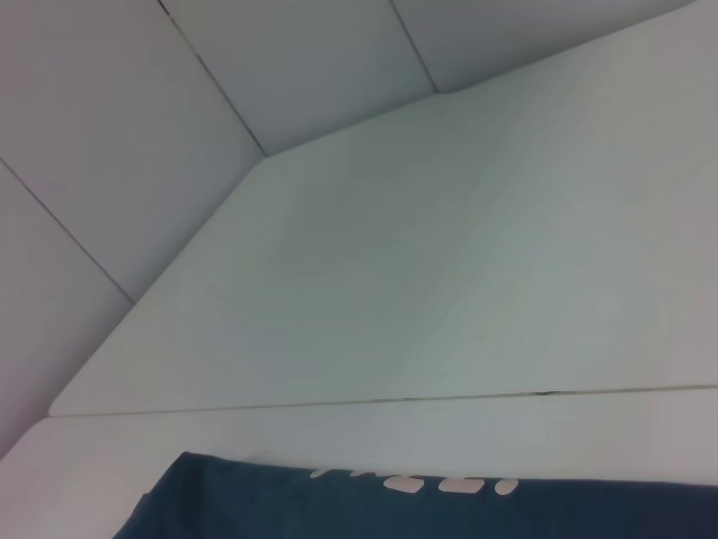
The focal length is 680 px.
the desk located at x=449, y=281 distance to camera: 613 millimetres.
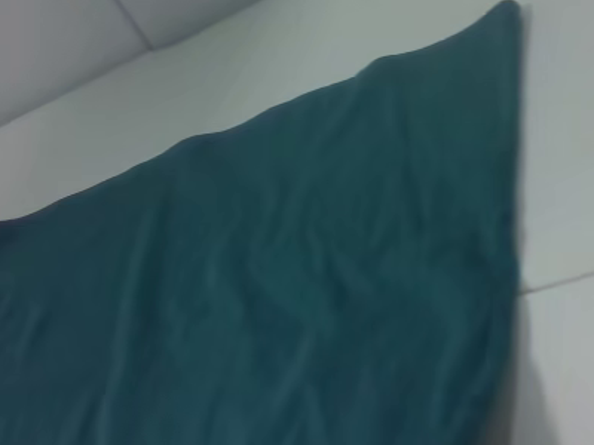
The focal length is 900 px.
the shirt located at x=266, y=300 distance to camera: 512 millimetres.
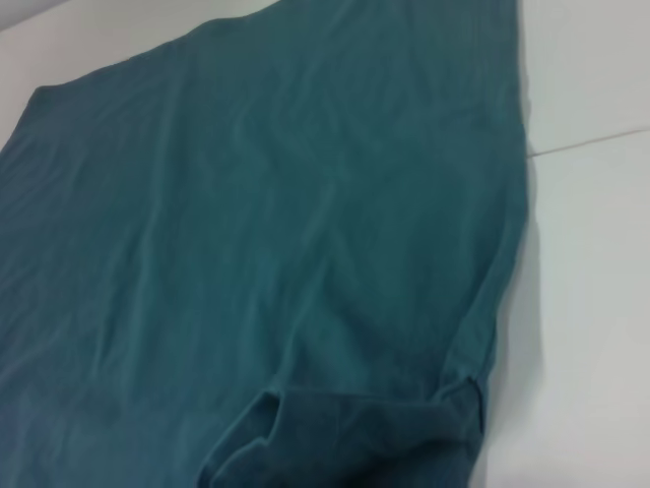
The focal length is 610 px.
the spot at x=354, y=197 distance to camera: 355 millimetres.
